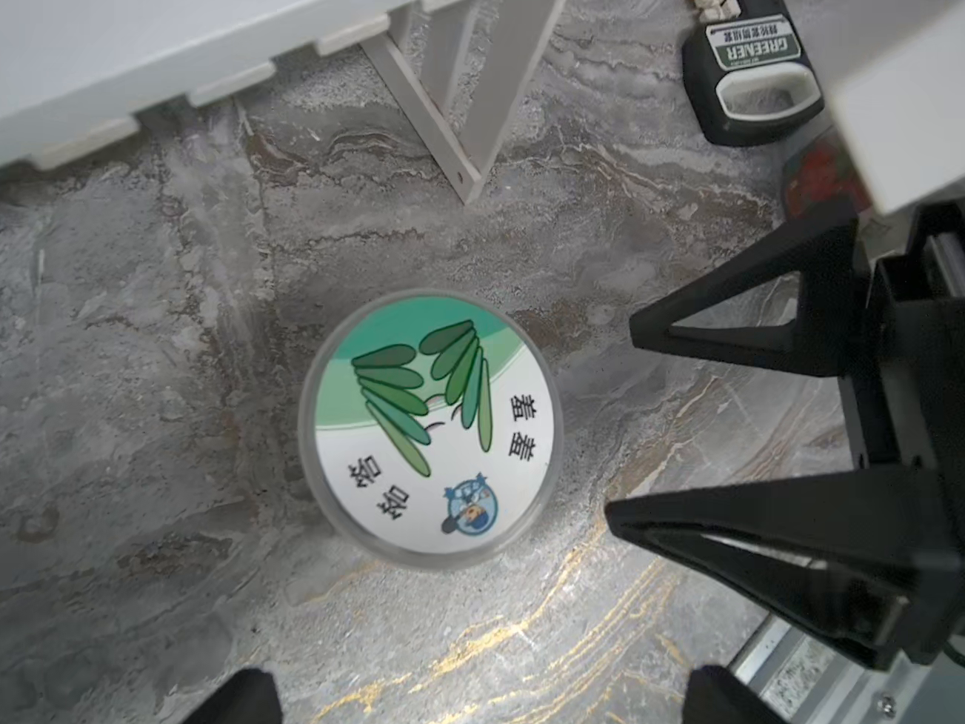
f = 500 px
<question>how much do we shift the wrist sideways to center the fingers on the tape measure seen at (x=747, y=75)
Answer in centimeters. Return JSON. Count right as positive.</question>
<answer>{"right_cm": 16.8}</answer>
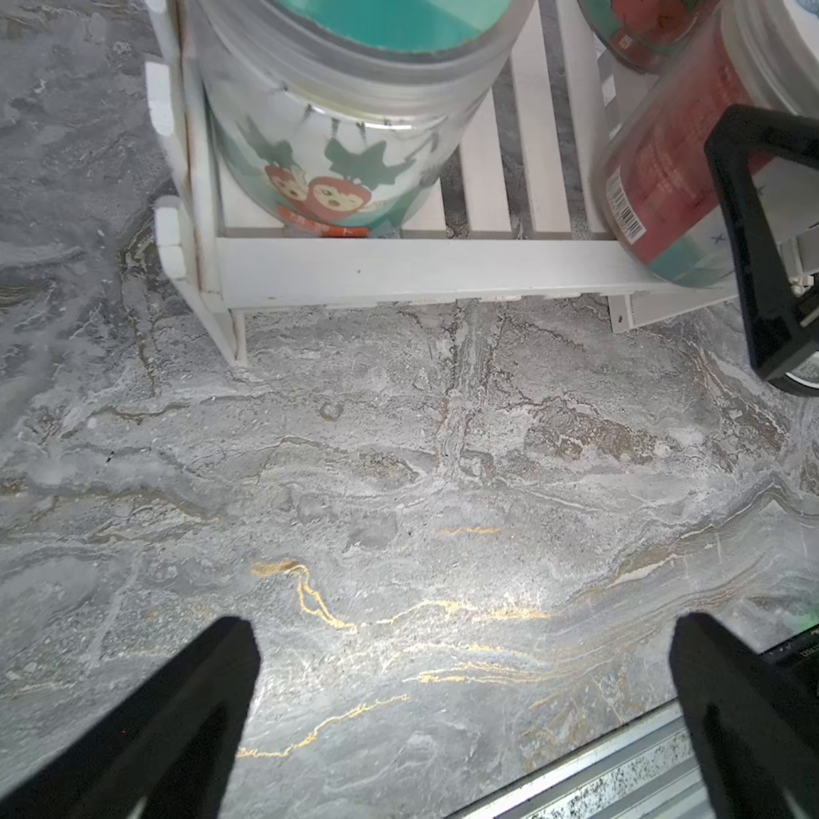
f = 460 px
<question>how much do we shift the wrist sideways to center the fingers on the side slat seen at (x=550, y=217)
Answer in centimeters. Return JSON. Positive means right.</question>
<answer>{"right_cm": 3.9}</answer>
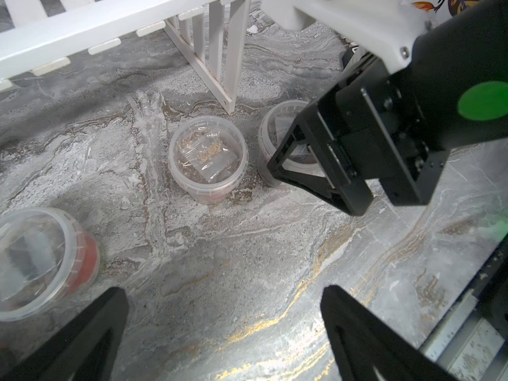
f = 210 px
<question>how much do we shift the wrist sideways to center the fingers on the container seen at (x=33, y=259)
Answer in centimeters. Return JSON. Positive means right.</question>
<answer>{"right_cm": -13.2}</answer>
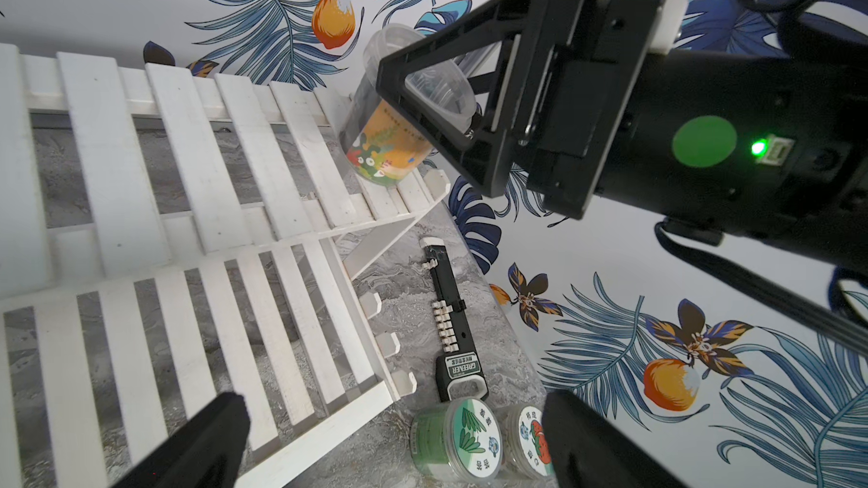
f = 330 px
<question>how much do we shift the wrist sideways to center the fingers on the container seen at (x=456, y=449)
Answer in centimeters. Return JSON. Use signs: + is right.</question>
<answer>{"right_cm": 6.9}</answer>
